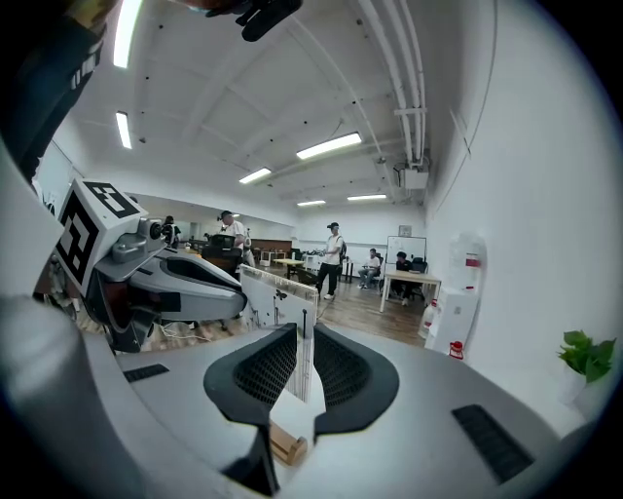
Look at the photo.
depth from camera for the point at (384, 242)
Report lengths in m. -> ~4.34 meters.
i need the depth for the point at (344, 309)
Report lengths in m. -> ~2.40 meters.
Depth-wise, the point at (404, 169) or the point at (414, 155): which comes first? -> The point at (414, 155).
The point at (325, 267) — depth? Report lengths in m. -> ~2.96 meters.
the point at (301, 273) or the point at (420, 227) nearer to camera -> The point at (301, 273).
